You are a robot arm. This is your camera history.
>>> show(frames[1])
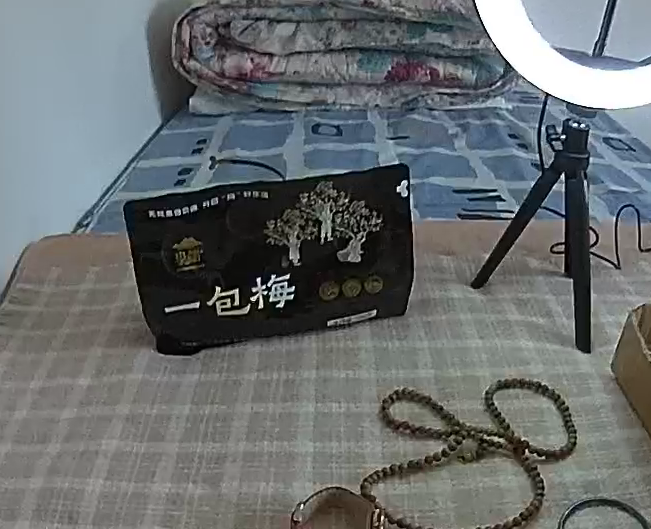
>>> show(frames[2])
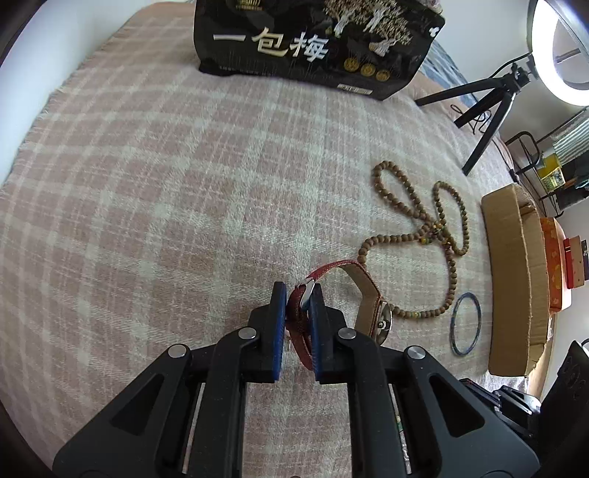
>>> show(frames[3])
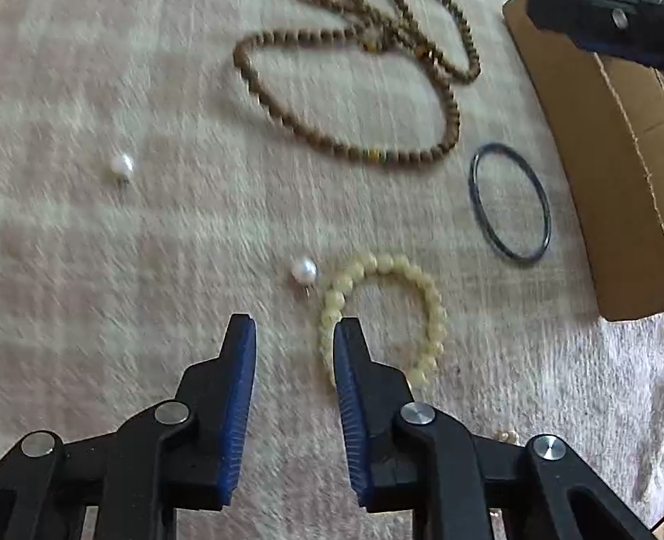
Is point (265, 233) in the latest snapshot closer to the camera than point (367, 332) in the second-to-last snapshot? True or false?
false
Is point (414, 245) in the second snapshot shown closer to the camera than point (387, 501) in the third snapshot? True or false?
false
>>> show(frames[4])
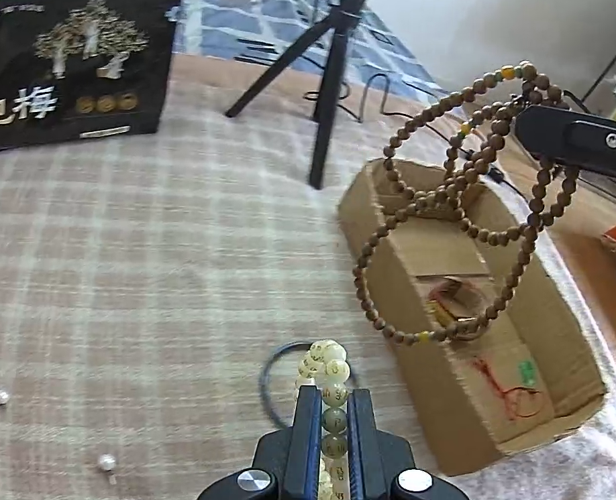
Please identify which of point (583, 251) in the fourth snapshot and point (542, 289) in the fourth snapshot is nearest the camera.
point (542, 289) in the fourth snapshot
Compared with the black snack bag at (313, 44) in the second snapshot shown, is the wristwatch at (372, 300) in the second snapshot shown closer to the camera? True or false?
true
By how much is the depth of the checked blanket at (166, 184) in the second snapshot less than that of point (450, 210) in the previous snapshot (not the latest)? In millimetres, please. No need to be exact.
71 mm
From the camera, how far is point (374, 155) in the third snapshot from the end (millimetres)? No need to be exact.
203 mm
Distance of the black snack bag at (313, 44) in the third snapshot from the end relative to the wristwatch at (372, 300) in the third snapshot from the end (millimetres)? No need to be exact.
230 mm
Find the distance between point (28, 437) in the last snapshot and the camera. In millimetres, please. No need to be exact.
176 mm
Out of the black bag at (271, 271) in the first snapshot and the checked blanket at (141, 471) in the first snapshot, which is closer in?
the checked blanket
